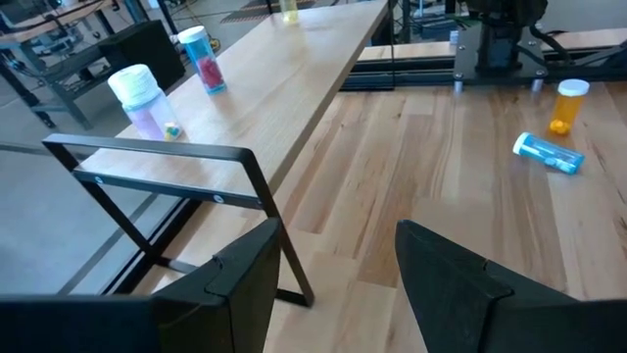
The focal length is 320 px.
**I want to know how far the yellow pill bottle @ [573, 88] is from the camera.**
Depth: 348 mm.

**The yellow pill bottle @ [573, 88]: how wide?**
Probably around 25 mm.

